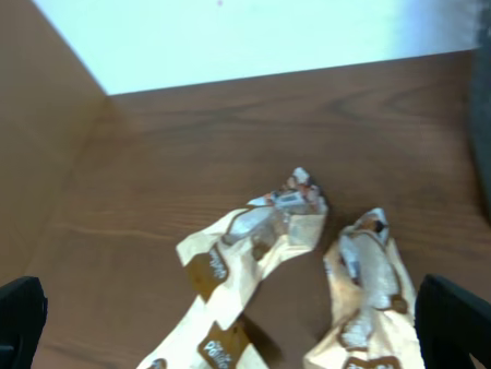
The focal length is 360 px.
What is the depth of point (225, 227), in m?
0.539
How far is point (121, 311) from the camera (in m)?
0.526
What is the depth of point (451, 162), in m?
0.477
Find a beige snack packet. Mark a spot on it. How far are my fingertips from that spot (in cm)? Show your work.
Where the fingertips would meet: at (208, 298), depth: about 9.5 cm
Beige snack packet: at (266, 233), depth: about 47.6 cm
Forward = object depth - fingertip depth = 47.6 - 9.5 = 38.1 cm
Right of the fingertips: about 7.4 cm
Down from the fingertips: about 4.7 cm
Distance = sqrt(forward^2 + right^2 + down^2) = sqrt(38.1^2 + 7.4^2 + 4.7^2) = 39.1 cm
